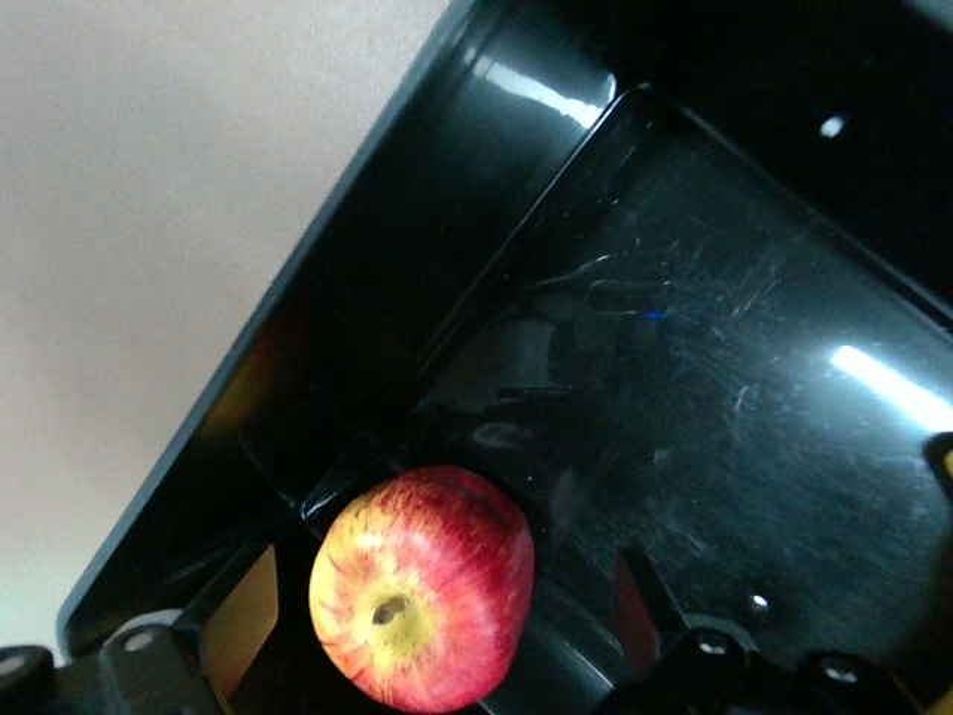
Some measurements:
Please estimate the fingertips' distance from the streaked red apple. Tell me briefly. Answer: Measured from the fingertips, the streaked red apple is 0.7 centimeters away.
